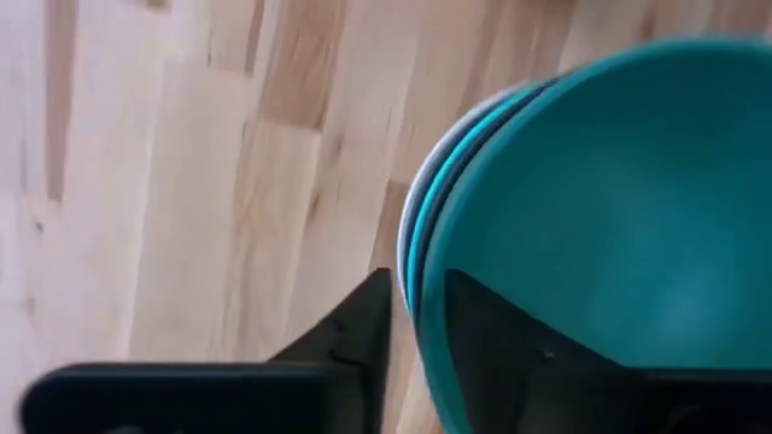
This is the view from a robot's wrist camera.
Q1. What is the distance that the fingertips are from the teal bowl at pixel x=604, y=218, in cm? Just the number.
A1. 7.2

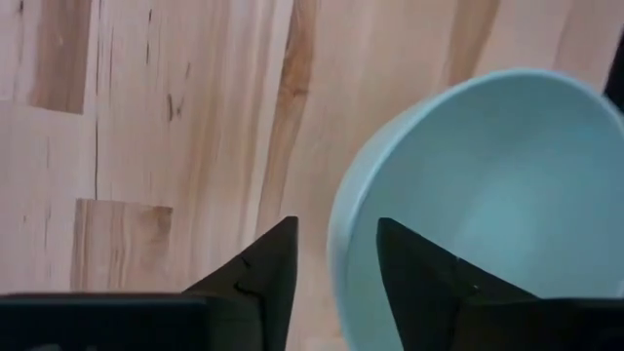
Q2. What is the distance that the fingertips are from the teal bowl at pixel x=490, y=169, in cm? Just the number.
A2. 10.5

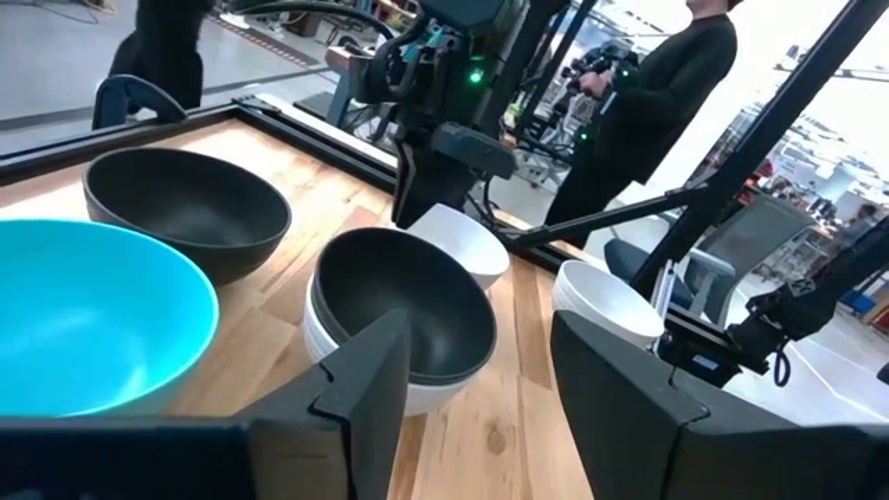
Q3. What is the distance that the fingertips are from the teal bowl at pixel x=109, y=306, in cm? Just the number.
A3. 30.4

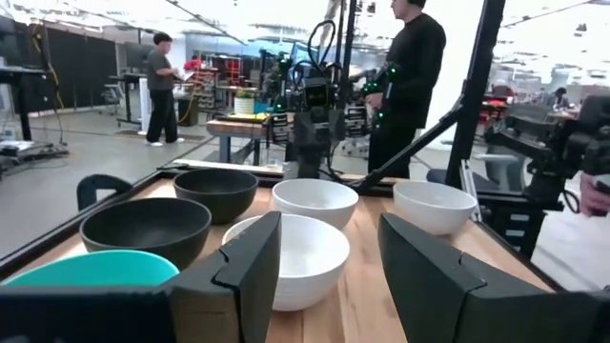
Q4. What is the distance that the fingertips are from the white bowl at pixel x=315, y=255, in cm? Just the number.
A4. 33.3

